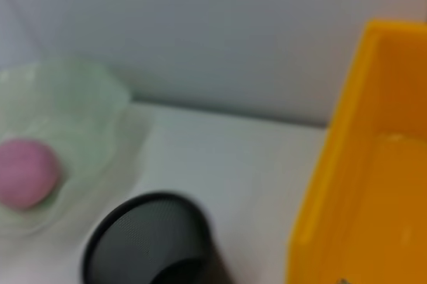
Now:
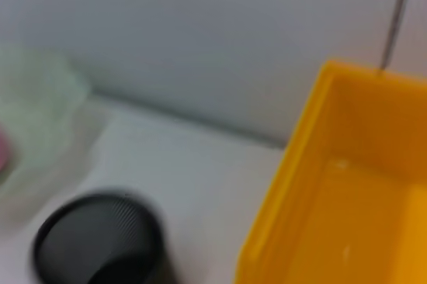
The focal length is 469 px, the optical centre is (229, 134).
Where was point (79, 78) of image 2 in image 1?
[117, 87]
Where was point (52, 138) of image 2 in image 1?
[97, 149]
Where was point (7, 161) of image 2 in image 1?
[57, 176]
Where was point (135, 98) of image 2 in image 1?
[174, 100]
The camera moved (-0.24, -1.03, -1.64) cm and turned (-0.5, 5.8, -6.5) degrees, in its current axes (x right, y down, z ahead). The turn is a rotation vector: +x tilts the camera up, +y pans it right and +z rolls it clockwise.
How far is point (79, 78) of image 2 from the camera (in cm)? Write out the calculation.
Match in image 1: (117, 87)
Lens distortion: small
With the camera's turn undone = (117, 87) rotated by (0.5, -5.8, 6.5) degrees = (72, 66)
Disparity in y = 66 − 78 = -12 px
Pixels from centre = 66 − 134 = -68 px
Depth = (focal length × move down − pixels from centre × move ahead) ÷ disparity = (469 × (-1.03) − (-68) × (-1.64)) ÷ (-12) = (-483.07 − 111.52) ÷ (-12) = -594.59 ÷ (-12) = 49.5 cm
